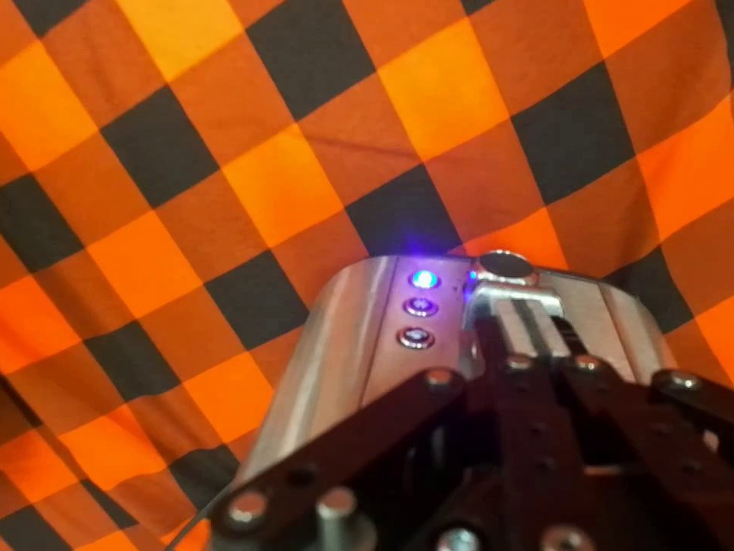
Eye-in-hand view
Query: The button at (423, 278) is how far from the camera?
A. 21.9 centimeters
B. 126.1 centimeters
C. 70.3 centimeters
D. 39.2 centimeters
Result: A
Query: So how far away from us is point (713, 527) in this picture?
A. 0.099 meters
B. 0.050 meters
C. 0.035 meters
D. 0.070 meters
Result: D
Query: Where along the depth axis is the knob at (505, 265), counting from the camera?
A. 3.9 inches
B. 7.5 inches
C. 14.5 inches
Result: B
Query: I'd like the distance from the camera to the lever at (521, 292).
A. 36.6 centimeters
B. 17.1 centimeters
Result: B
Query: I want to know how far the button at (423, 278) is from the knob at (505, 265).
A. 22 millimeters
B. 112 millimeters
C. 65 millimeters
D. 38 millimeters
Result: D
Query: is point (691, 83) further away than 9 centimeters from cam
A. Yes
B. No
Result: A
